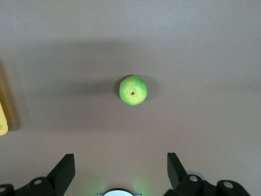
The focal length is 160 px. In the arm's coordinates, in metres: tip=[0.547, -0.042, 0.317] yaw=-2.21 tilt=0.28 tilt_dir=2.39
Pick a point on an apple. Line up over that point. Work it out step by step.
Apple: at (132, 90)
Going straight down, the gripper lands at: (129, 81)
Gap right in the picture ≈ 0.009 m
Gap up in the picture ≈ -0.021 m
Picture right, in the arm's axes = (cos(yaw), sin(yaw)) = (cos(-2.21), sin(-2.21)) = (-0.597, -0.803)
Picture up, in the arm's axes = (-sin(yaw), cos(yaw)) = (0.803, -0.597)
Move = gap right × picture right + gap up × picture up = 0.009 × (-0.597, -0.803) + (-0.021) × (0.803, -0.597) = (-0.022, 0.005) m
New position = tip + move = (0.547, -0.042) + (-0.022, 0.005) = (0.525, -0.037) m
Distance to move = √((-0.022)² + 0.005²) = 0.023 m
Lined up before moving (within 0.02 m)? 0.023 ≥ 0.02, so no
